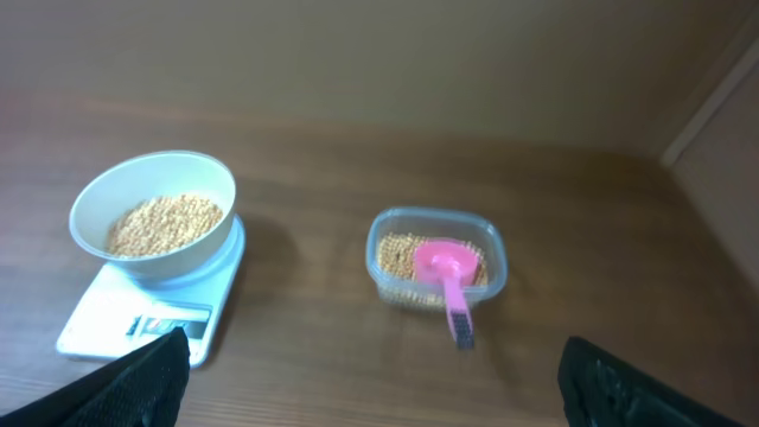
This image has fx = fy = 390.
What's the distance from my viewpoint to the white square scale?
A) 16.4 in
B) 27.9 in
A
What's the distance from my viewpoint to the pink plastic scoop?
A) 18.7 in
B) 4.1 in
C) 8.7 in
A
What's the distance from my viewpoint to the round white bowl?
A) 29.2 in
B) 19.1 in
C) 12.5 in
B
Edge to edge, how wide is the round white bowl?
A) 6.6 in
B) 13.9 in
A
